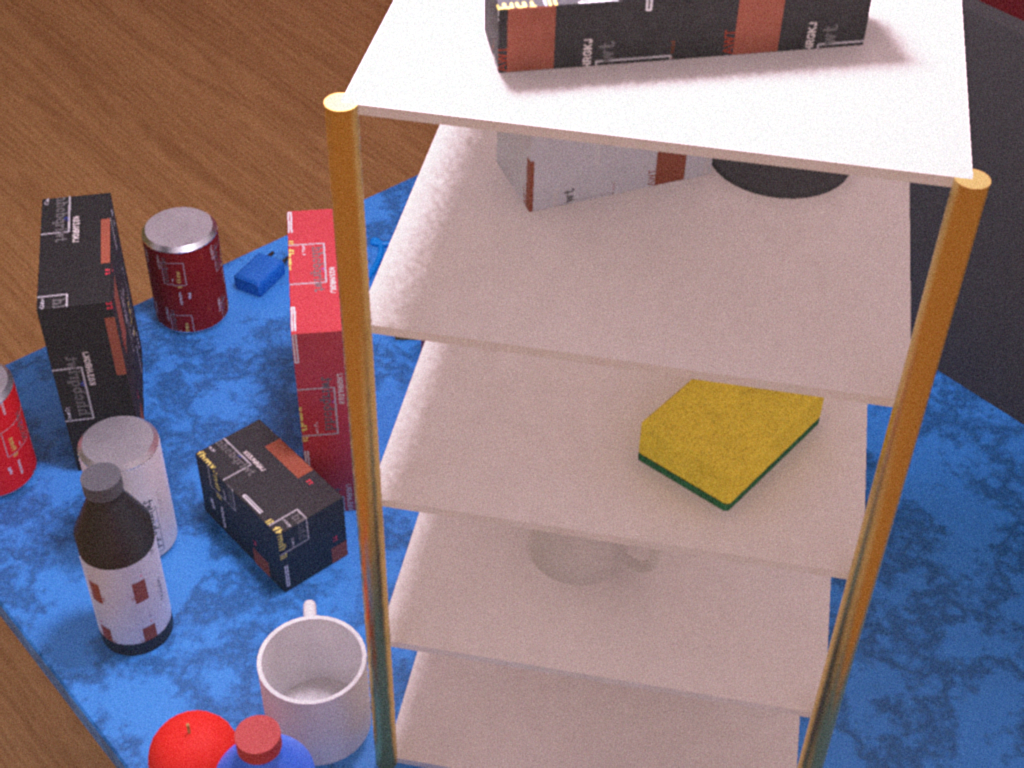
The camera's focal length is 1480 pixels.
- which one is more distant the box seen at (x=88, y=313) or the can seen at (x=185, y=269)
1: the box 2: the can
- 2
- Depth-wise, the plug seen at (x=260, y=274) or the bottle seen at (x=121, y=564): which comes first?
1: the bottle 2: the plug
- 1
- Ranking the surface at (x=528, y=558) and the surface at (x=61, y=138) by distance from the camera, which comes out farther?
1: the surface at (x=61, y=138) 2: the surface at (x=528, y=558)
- 1
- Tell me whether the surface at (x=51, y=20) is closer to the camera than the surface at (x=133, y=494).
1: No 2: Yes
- 1
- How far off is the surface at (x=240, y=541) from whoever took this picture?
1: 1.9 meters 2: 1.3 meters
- 2
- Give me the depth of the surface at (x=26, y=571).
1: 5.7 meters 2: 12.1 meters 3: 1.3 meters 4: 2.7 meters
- 3
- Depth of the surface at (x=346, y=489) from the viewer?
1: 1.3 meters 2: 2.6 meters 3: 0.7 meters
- 1
